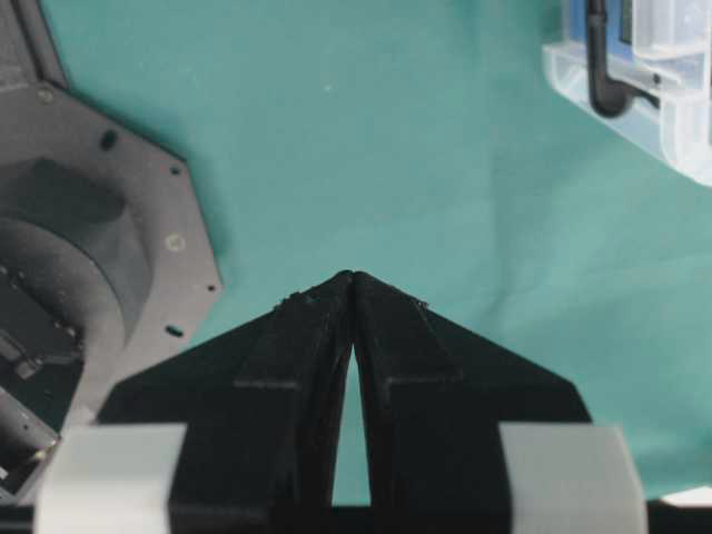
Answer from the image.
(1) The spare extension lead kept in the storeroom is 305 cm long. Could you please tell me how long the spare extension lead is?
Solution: 305 cm
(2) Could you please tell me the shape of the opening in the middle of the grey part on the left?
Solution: Round
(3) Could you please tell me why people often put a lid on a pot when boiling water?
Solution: A lid keeps the heat in, so the water boils sooner.
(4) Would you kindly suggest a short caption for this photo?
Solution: Gripper above a green surface
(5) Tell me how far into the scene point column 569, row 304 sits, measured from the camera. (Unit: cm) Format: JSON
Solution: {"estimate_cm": 50.5}
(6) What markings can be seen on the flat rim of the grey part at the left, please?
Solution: Small holes and slots
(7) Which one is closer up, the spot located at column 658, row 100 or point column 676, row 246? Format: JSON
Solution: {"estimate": "spot located at column 658, row 100"}
